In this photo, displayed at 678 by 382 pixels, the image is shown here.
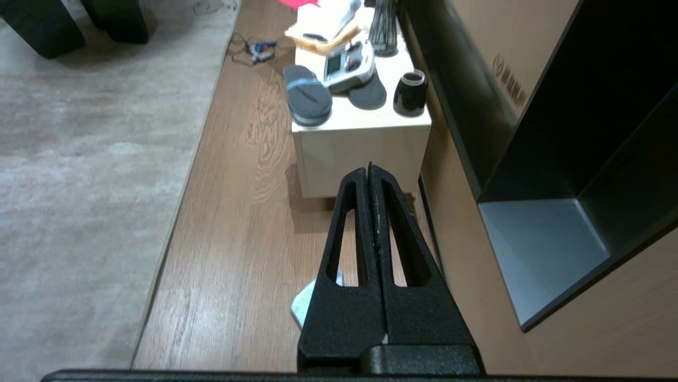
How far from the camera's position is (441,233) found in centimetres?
103.1

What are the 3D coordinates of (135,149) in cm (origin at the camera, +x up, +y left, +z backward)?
(16.3, 84.8, -141.4)

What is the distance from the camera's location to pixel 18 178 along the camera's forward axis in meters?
1.32

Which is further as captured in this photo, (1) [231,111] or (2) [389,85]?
(1) [231,111]

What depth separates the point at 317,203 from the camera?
48.67 inches

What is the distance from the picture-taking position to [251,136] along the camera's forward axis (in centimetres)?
145.8

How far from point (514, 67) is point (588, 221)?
36.8cm

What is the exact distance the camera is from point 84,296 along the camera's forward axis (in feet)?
3.35

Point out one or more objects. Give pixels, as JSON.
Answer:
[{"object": "cloth", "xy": [303, 311]}]

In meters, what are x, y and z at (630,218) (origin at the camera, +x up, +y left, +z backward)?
(-0.060, -0.581, -0.673)

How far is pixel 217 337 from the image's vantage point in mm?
951

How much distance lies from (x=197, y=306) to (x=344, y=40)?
0.97m

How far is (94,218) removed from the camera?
1.20 meters

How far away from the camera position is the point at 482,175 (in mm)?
775

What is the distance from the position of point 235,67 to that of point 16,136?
3.278 feet

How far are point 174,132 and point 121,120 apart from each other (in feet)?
0.92

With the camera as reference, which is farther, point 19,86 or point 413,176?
point 19,86

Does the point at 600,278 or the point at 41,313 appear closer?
the point at 600,278
